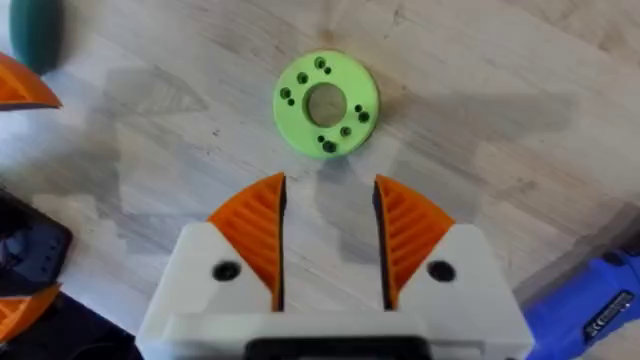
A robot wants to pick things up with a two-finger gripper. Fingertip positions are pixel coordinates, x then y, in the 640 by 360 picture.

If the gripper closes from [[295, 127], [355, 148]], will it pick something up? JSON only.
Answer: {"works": false, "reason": "too_narrow"}

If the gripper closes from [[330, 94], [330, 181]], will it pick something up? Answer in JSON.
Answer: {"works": true}

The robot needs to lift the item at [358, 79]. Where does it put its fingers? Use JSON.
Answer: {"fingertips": [[258, 125], [336, 103]]}

